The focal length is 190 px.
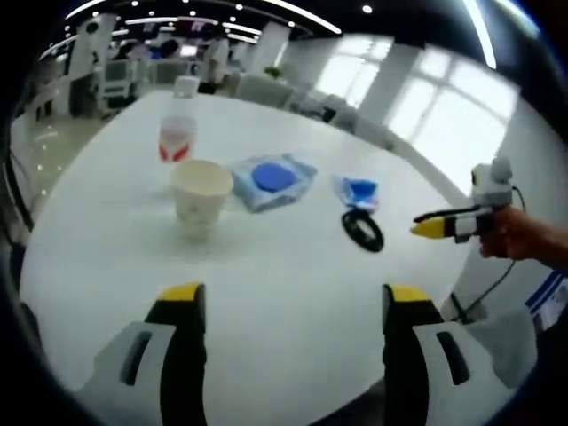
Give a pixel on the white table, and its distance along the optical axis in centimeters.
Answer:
[266,284], 21.6 centimeters

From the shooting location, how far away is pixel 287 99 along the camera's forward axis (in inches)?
53.29

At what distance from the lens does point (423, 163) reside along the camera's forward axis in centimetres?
197.9

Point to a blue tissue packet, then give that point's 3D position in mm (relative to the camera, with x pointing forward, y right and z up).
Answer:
(359,190), at (477, 181, 49)

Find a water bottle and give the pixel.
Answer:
(177, 124)

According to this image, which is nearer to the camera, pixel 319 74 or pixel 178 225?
pixel 178 225

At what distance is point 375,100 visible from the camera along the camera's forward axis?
2.55 m

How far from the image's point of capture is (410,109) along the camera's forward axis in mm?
2052

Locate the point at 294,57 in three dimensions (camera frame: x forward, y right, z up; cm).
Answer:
(405.2, 7.4, 427.0)

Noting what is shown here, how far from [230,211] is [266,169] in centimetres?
14.1

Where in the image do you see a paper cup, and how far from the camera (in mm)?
(202, 192), 175 mm

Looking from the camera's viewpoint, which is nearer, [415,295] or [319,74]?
[415,295]

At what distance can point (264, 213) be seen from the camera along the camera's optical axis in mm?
308

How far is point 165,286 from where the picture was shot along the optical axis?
0.518ft

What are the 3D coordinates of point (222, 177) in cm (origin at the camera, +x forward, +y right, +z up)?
(20.3, -7.9, 3.5)

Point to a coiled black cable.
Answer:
[364,230]

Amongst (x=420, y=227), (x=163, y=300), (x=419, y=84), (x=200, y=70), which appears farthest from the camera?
(x=419, y=84)

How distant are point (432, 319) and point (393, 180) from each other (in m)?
0.89

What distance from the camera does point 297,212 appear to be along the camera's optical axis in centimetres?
34.5

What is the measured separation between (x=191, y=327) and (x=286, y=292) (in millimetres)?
168

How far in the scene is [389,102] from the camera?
233.7 centimetres

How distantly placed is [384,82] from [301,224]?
3313 mm
